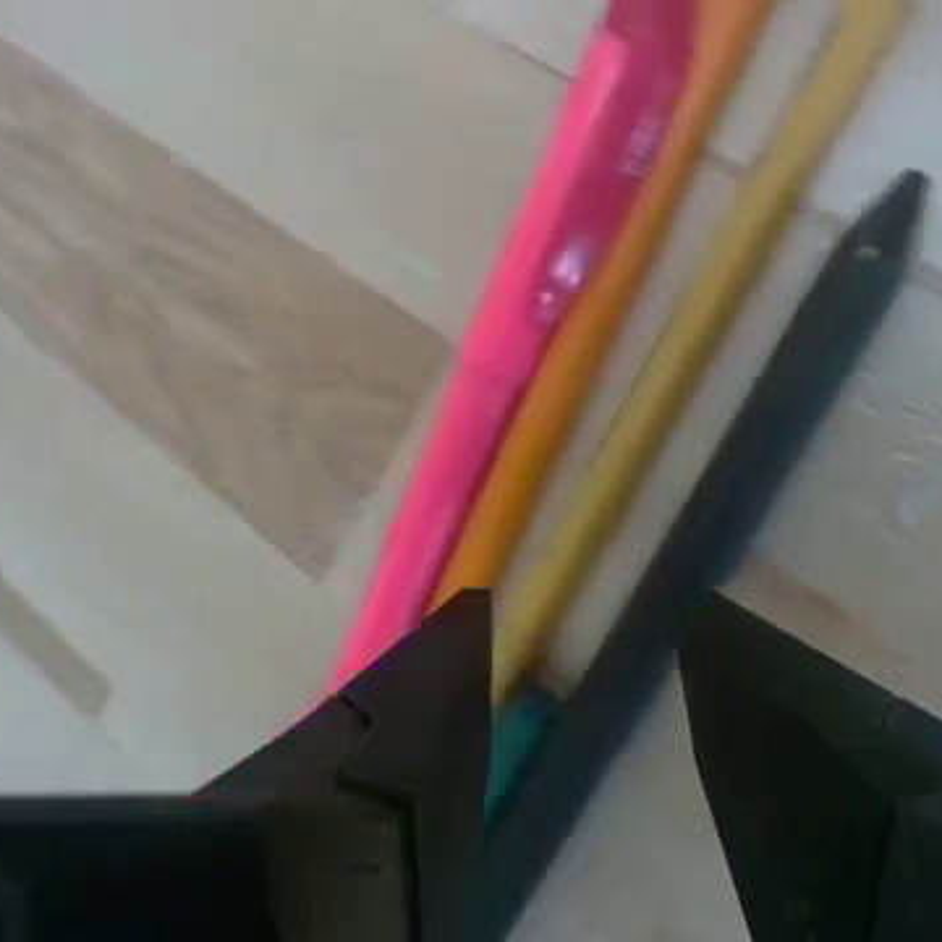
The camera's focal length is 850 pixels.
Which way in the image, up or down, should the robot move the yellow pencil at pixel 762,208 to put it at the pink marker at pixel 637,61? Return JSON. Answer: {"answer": "up"}
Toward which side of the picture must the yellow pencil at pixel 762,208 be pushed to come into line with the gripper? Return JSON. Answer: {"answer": "left"}
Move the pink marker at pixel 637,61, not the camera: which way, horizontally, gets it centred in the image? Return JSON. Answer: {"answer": "left"}
